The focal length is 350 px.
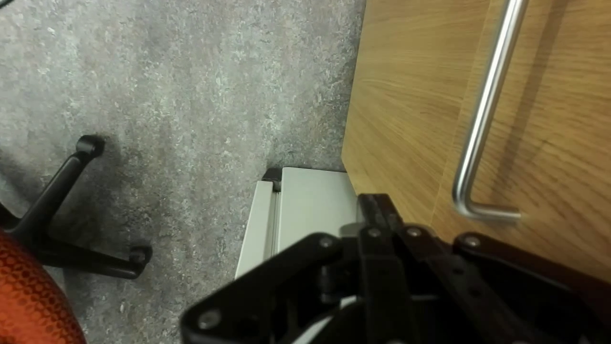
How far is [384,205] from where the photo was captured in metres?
0.153

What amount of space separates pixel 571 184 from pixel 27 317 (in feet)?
2.244

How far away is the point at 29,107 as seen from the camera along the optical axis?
904 mm

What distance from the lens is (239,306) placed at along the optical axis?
0.090m

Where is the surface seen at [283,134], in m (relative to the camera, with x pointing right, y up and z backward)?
(-0.062, 0.104, -0.942)

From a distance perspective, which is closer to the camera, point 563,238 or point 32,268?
point 563,238

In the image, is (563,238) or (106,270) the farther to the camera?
(106,270)

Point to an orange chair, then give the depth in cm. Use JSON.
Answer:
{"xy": [31, 301], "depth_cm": 53.0}

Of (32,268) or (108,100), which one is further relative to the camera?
(108,100)

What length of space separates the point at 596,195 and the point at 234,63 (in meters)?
0.861

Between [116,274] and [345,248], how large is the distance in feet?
3.233

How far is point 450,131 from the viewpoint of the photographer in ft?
0.961

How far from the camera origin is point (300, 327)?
0.365 ft

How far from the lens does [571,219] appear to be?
0.431 ft

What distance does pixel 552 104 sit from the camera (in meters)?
0.146

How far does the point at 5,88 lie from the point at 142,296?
0.671 metres

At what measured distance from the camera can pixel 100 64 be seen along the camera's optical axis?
875mm

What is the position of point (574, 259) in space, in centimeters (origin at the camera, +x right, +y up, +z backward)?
(9.9, -3.2, -12.9)
